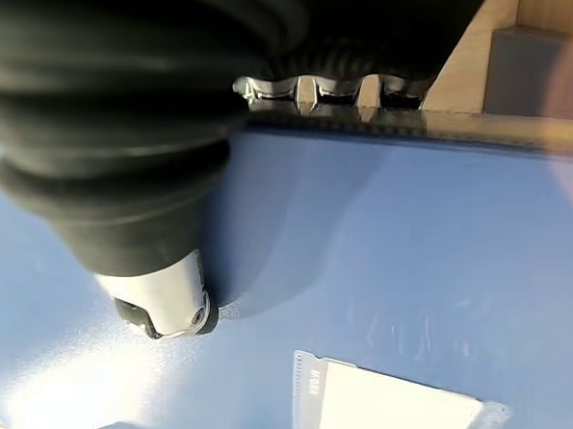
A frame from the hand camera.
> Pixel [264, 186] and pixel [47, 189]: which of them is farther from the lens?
Pixel [264, 186].
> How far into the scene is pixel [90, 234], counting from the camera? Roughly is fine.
7 centimeters.
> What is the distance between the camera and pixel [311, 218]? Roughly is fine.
10 centimeters.
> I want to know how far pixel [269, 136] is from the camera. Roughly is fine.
9 centimeters.
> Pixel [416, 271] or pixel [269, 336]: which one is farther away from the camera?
Pixel [269, 336].
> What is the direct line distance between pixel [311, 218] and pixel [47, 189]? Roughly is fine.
7 centimeters.
